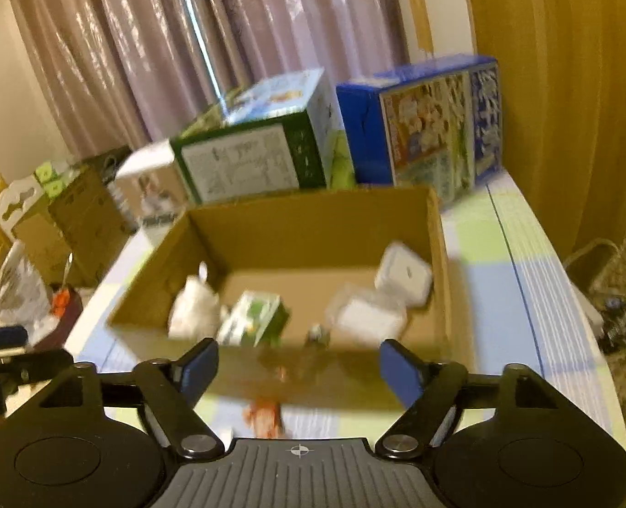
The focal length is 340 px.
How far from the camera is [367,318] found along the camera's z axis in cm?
41.2

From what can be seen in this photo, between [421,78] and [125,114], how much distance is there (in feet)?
4.914

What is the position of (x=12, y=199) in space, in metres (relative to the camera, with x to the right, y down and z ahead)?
(-1.338, -0.259, 1.084)

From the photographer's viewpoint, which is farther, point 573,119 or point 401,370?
point 573,119

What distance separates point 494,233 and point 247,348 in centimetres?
40.6

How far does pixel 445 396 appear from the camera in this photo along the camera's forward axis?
0.243 ft

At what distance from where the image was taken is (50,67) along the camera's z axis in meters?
1.266

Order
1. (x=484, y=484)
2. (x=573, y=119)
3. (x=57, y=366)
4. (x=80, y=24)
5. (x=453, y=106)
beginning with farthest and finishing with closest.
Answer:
(x=80, y=24), (x=573, y=119), (x=453, y=106), (x=57, y=366), (x=484, y=484)

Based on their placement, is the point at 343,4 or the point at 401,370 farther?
the point at 343,4

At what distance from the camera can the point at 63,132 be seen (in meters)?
1.484

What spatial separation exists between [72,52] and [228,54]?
0.907 m

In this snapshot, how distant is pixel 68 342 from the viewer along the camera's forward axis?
0.493 meters

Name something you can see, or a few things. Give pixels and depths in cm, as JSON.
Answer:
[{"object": "red-and-white packet", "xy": [266, 417], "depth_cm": 33.0}, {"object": "open cardboard box", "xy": [296, 221], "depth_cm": 44.2}, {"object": "green box", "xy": [254, 156], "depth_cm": 43.8}, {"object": "white crumpled bag", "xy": [195, 310], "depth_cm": 39.2}, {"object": "small green-and-white carton", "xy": [257, 319], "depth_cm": 41.3}, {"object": "blue box", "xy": [433, 124], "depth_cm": 44.4}]

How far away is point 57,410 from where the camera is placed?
0.053 meters

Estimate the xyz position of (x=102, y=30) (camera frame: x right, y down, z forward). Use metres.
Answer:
(-0.965, -1.058, 1.122)

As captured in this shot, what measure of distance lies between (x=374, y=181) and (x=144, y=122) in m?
1.435

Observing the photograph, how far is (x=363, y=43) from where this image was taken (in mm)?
1216

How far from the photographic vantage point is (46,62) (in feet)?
4.031
